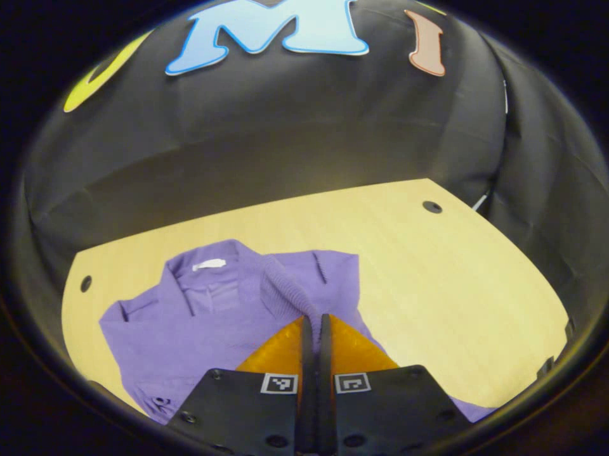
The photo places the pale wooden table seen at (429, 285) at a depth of 25 cm.
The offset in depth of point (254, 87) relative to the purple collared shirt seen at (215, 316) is 6 cm.
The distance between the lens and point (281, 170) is 41 cm.
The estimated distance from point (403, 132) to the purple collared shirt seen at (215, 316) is 53 cm.
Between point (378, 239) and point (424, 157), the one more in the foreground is point (378, 239).
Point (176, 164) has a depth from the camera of 33 cm.
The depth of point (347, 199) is 44 cm.
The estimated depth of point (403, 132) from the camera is 37 cm.
